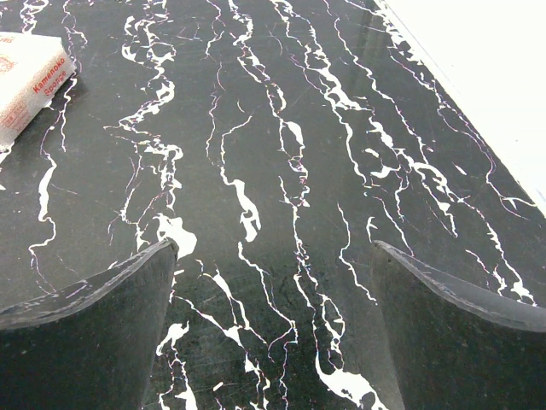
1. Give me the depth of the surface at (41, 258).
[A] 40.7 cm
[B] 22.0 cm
[B] 22.0 cm
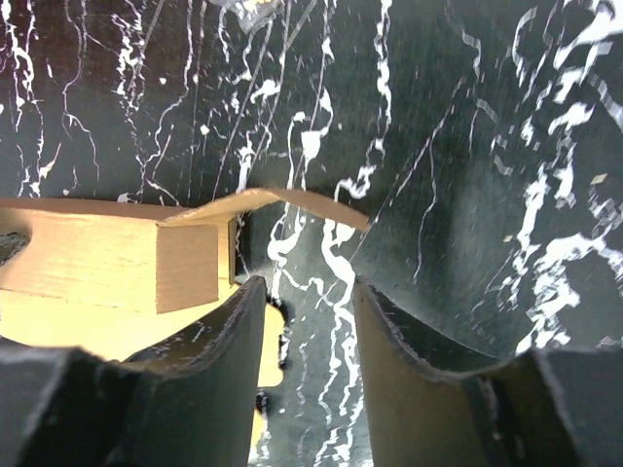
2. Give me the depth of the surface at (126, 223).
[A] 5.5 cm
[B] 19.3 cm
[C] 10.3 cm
[B] 19.3 cm
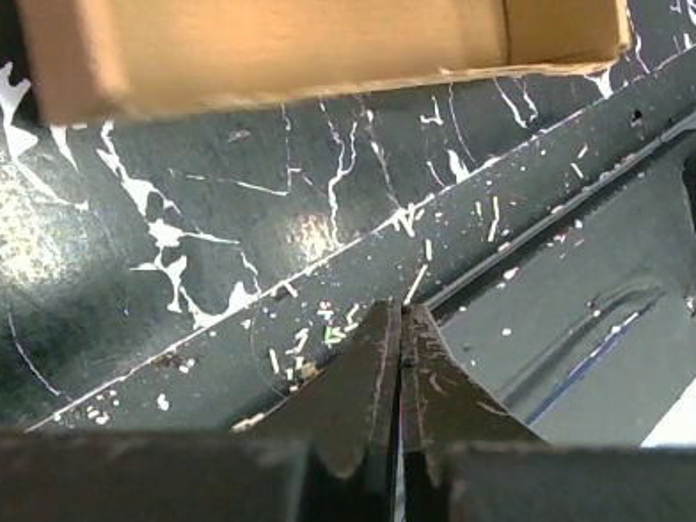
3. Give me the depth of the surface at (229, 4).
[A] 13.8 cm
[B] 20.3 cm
[B] 20.3 cm
